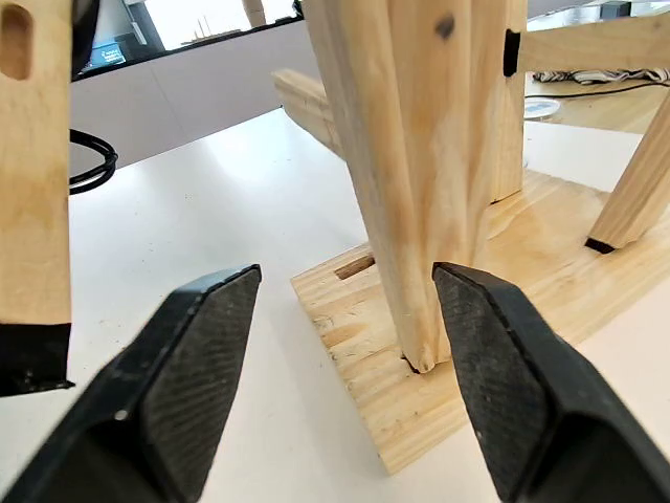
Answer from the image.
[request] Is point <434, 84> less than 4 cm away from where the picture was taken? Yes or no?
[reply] No
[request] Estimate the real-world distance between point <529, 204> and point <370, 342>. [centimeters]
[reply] 17.6 cm
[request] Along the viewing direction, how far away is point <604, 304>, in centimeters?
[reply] 18.6 cm
